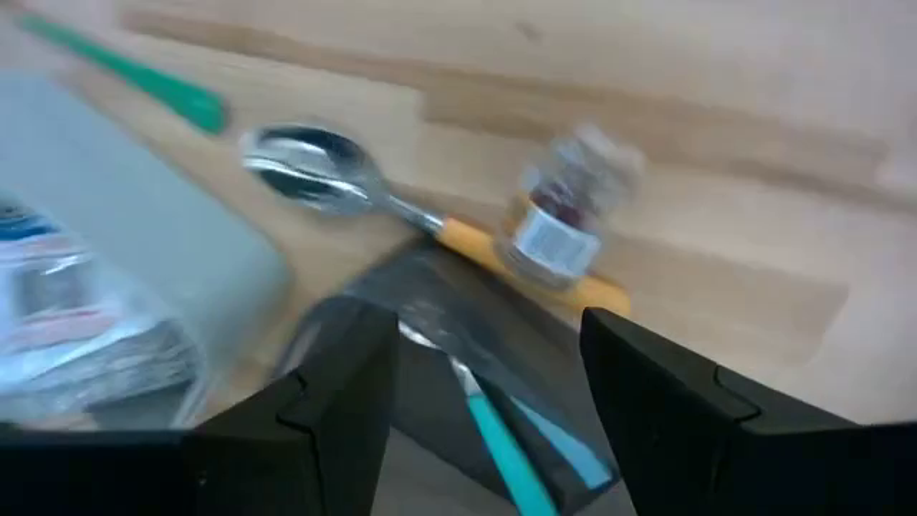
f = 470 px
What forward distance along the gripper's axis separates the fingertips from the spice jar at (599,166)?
Approx. 10.4 cm
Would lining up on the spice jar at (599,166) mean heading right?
Yes
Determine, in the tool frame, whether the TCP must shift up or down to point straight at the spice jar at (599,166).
Up
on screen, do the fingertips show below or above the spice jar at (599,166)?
Below
